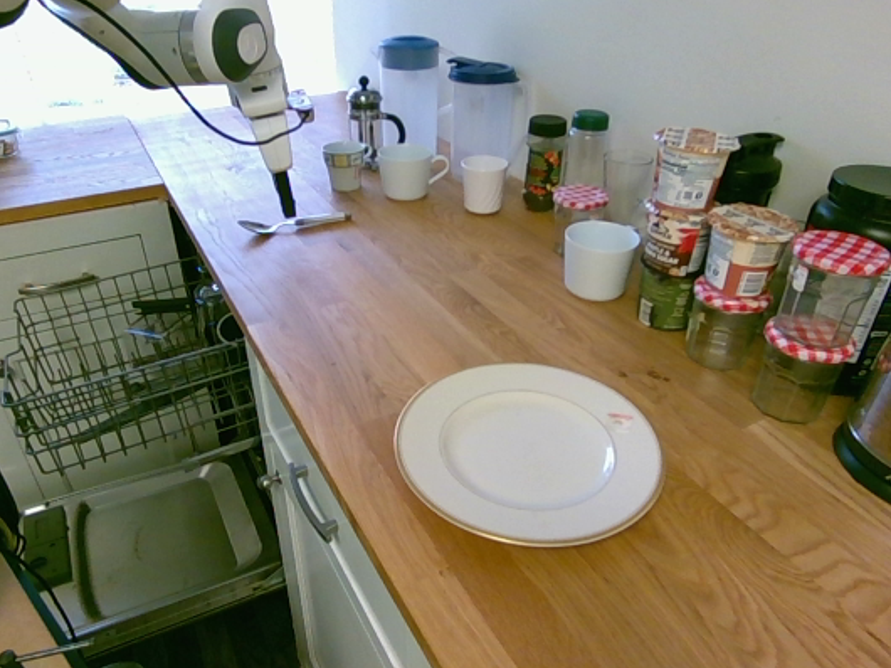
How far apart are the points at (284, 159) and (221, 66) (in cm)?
15.4
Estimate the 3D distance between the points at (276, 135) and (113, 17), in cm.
23.3
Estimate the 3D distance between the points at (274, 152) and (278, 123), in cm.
3.9
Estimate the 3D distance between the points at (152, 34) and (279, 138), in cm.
19.6
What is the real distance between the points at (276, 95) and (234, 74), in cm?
8.3
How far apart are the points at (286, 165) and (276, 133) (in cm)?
4.6
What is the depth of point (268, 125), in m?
0.898
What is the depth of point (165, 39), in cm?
80.2
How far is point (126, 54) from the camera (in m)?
0.808
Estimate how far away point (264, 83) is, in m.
0.910
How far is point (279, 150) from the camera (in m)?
0.914
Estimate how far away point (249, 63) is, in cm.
82.9
